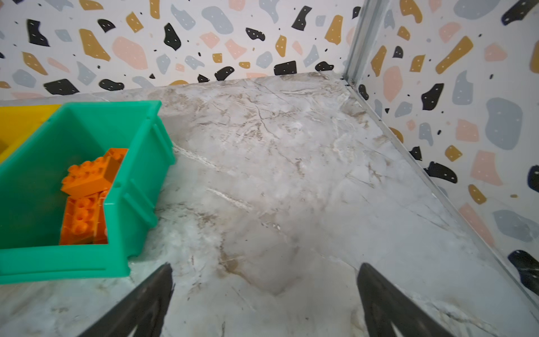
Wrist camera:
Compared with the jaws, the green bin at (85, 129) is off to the left.
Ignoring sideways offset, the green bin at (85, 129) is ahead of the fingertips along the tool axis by 179 millimetres.
